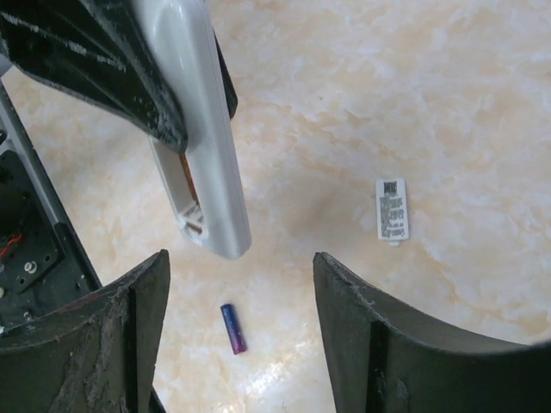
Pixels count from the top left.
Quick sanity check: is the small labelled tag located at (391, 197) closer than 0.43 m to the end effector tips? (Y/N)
Y
